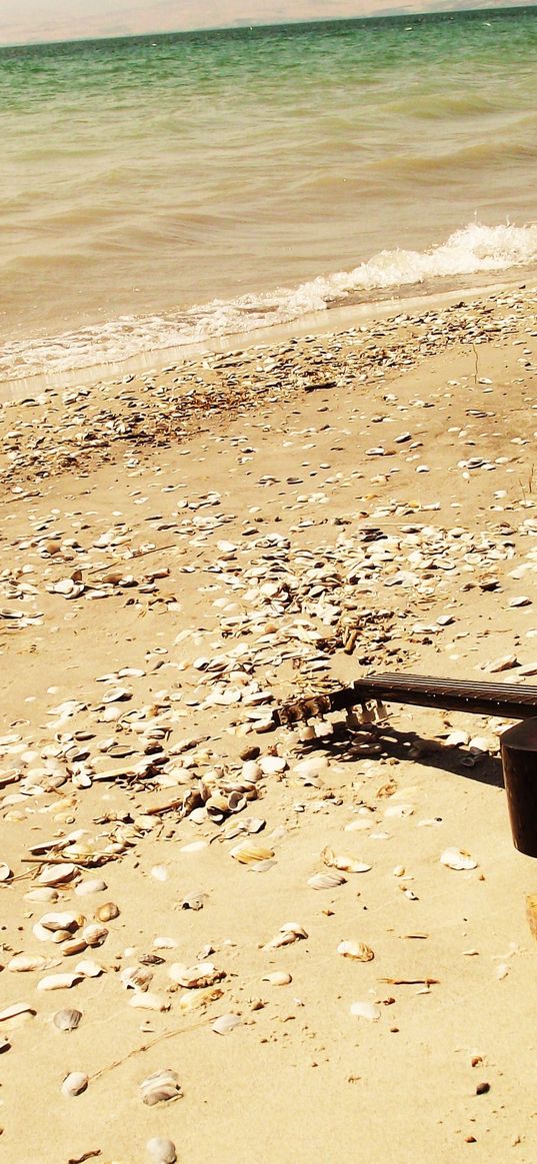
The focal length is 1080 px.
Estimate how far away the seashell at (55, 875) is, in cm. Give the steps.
Edge pixels: (36, 879), (79, 875)
Actual size ≈ 14.7 cm
Size in the image = √((79 - 36)² + (879 - 875)²) = 43 px
Depth = focal length · actual size / size in the image = 1080 · 14.7 / 43 = 369.2 cm
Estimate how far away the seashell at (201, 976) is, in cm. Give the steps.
Edge pixels: (169, 977), (224, 972)
Actual size ≈ 15.2 cm
Size in the image = √((224 - 169)² + (977 - 972)²) = 55 px
Depth = focal length · actual size / size in the image = 1080 · 15.2 / 55 = 298.5 cm
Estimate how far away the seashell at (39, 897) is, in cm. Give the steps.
Edge pixels: (24, 896), (59, 895)
Actual size ≈ 11.6 cm
Size in the image = √((59 - 24)² + (896 - 895)²) = 35 px
Depth = focal length · actual size / size in the image = 1080 · 11.6 / 35 = 357.9 cm
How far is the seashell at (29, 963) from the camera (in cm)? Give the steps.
Edge pixels: (7, 963), (46, 963)
Actual size ≈ 11.2 cm
Size in the image = 46 - 7 = 39 px
Depth = focal length · actual size / size in the image = 1080 · 11.2 / 39 = 310.2 cm
